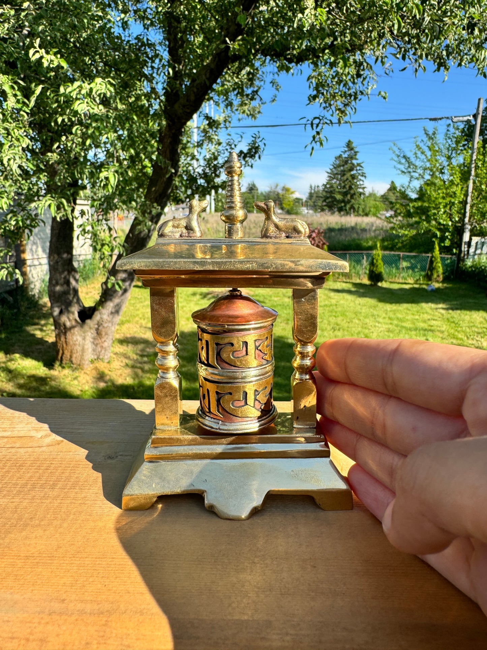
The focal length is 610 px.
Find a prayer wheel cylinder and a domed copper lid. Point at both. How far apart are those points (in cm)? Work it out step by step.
Prayer wheel cylinder: pixel (236, 365), depth ≈ 22.5 cm
Domed copper lid: pixel (234, 311), depth ≈ 22.6 cm
Offset across the image ≈ 2.0 cm
Depth offset = 22.6 − 22.5 = 0.1 cm
Distance = √(offset across the image² + depth offset²) = √(2.0² + 0.1²) = 2.0 cm
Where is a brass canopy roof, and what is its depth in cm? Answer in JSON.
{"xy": [236, 257], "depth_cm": 21.0}
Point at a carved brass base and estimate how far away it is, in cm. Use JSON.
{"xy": [235, 469], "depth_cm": 22.1}
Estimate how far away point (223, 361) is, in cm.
22.5
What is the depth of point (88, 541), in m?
0.199
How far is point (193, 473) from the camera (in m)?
0.221
